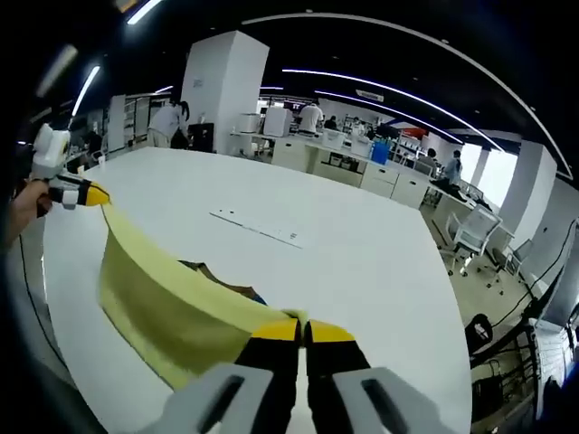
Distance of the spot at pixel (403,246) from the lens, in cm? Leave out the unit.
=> 52.7
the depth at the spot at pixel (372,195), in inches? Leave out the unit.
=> 34.1
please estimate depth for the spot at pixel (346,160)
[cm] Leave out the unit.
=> 456.2
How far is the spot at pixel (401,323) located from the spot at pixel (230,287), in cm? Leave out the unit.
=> 32.0
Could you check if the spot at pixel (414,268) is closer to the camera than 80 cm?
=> Yep
